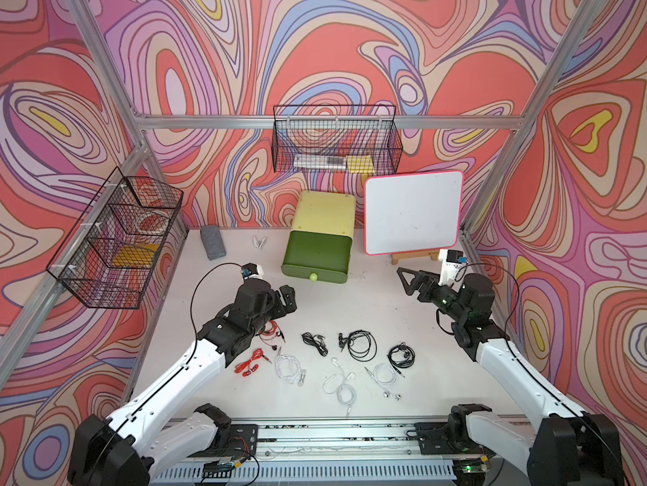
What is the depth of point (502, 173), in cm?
103.3
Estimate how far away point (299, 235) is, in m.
0.931
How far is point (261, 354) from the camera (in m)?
0.886
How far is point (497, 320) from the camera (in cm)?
98.4
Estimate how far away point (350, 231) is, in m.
0.912
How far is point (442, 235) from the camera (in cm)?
106.7
